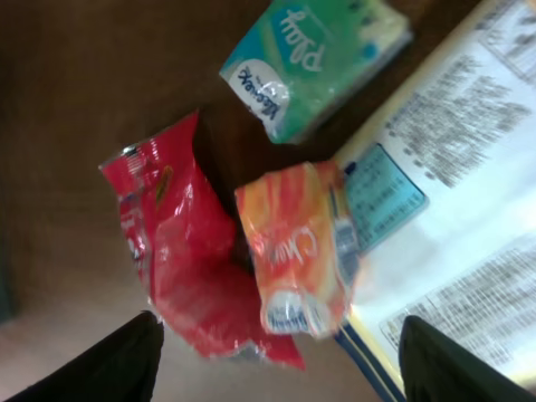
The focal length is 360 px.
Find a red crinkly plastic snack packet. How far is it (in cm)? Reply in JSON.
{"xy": [175, 222], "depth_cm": 19.3}
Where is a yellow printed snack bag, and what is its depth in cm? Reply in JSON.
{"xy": [299, 232], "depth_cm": 15.1}
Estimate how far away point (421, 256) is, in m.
0.151
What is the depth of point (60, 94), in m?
0.315
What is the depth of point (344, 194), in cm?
16.2
